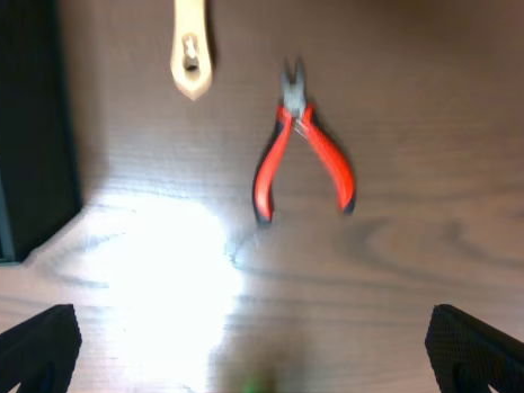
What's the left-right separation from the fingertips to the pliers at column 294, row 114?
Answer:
28 millimetres right
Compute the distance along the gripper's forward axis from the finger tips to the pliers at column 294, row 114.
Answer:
Approximately 173 millimetres
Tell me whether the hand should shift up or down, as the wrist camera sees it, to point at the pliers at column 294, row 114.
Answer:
Up
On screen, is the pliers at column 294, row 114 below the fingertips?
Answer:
No
